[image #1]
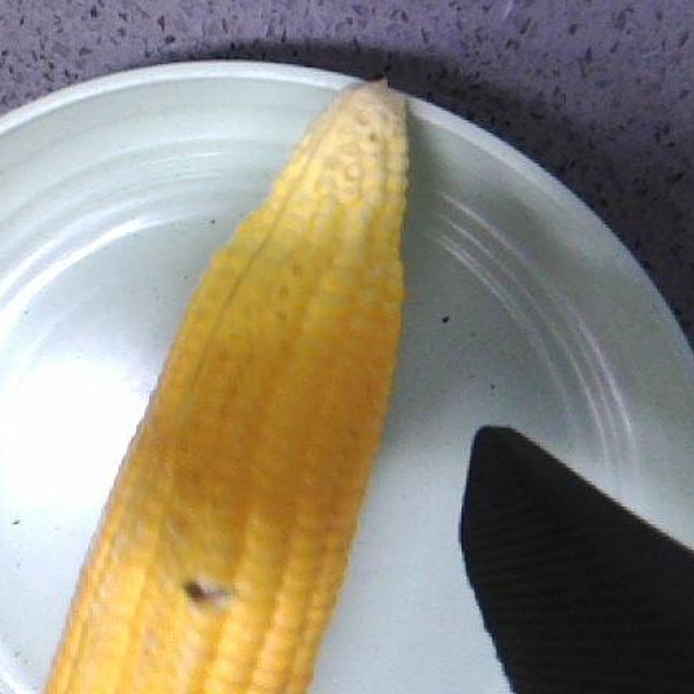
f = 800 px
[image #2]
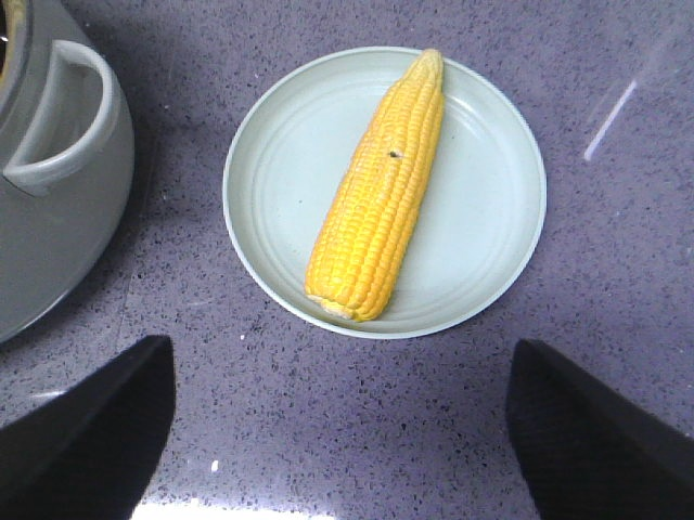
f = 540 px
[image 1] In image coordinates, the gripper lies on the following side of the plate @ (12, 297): right.
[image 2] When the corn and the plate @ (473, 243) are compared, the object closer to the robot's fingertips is the corn.
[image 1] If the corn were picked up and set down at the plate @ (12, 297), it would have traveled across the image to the left.
